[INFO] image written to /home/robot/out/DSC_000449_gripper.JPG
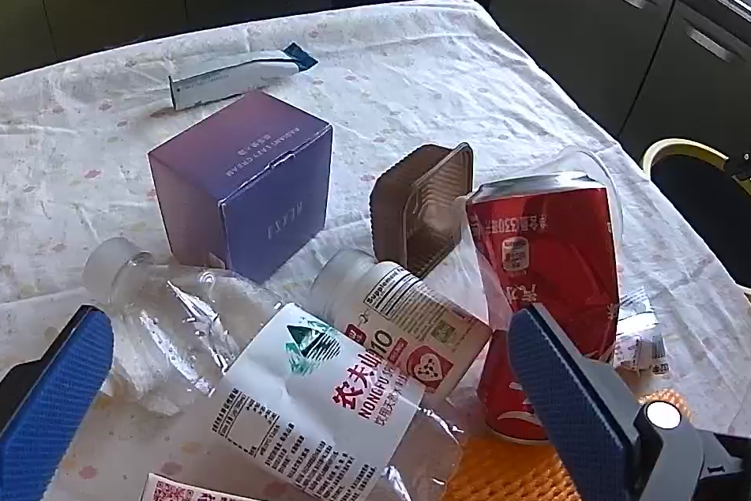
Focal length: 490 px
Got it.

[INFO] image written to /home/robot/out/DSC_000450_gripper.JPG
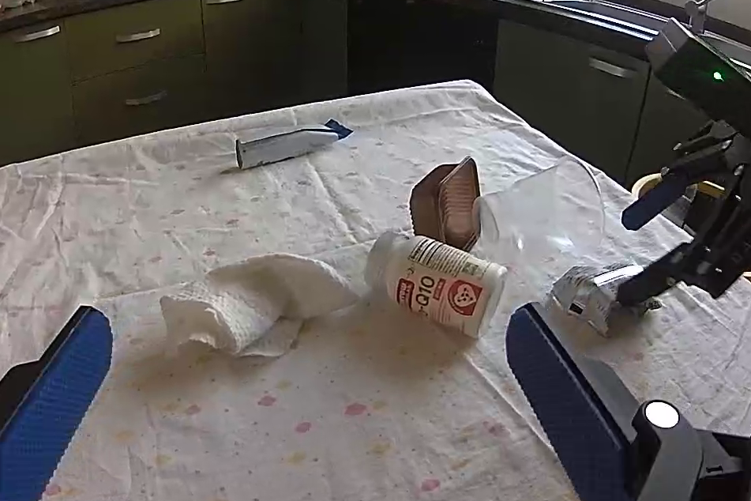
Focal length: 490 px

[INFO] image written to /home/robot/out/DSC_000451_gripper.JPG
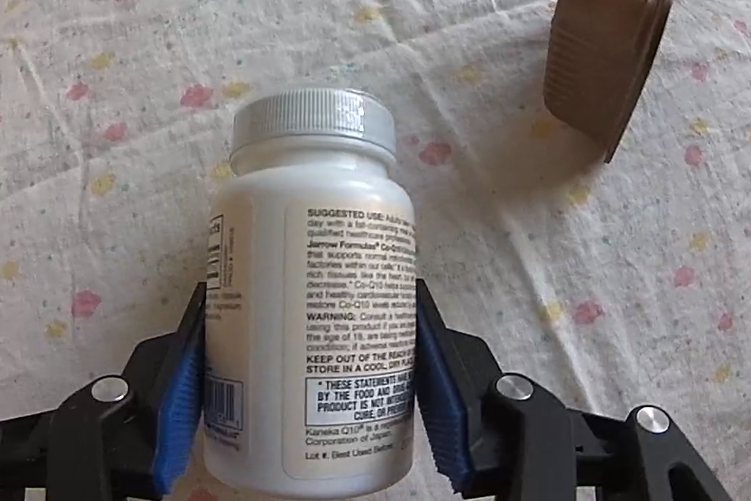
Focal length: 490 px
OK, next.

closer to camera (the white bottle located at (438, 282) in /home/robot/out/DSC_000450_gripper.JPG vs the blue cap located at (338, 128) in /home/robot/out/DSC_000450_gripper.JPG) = the white bottle
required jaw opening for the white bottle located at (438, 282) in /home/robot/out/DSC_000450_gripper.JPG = 1.7 inches
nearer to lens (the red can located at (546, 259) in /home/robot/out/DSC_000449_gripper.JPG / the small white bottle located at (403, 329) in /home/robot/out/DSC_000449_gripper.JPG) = the red can
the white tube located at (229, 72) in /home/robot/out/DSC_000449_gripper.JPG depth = 14.7 inches
